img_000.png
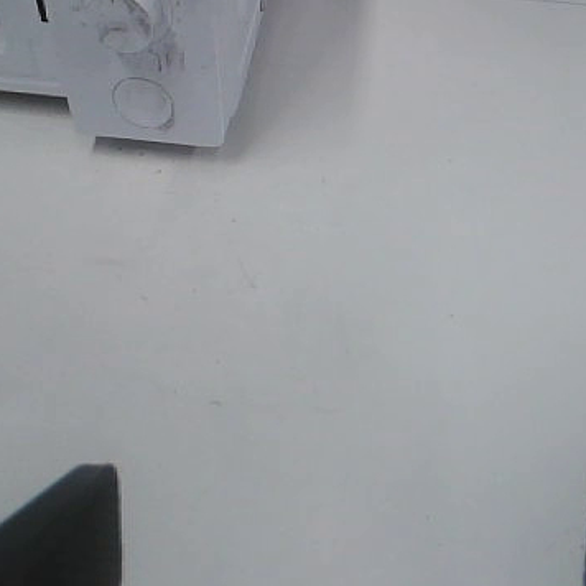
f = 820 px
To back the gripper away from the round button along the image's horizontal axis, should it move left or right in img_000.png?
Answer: right
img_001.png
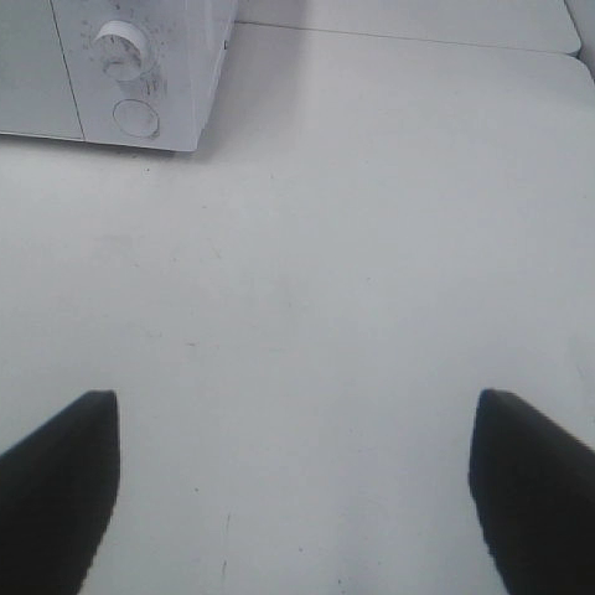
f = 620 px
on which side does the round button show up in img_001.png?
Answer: left
